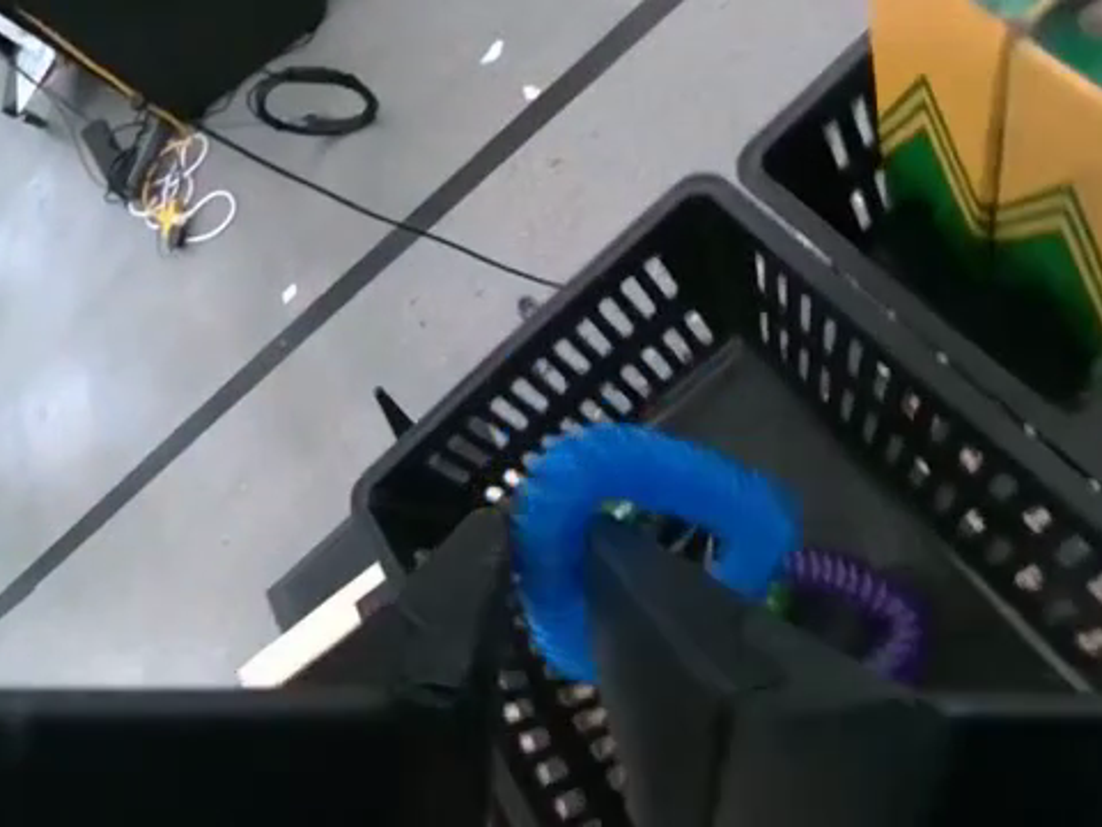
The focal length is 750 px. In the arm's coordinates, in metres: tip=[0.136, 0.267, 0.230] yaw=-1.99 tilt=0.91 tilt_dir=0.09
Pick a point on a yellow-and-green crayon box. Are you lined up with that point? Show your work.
Yellow-and-green crayon box: pixel (1041, 136)
Spot straight below the gripper: (547, 549)
Error right in the picture ≈ 0.074 m
Error up in the picture ≈ 0.050 m
Picture right, in the arm's axes = (cos(yaw), sin(yaw)) = (cos(-1.99), sin(-1.99)) = (-0.407, -0.913)
Picture up, in the arm's axes = (-sin(yaw), cos(yaw)) = (0.913, -0.407)
Move = error right · picture right + error up · picture up = 0.074 · (-0.407, -0.913) + 0.050 · (0.913, -0.407) = (0.016, -0.088) m
Target = tip + move = (0.136, 0.267) + (0.016, -0.088) = (0.152, 0.179) m
Length of the move = √(0.016² + (-0.088)²) = 0.089 m
Lined up (within 0.02 m)? 0.089 ≥ 0.02, so no
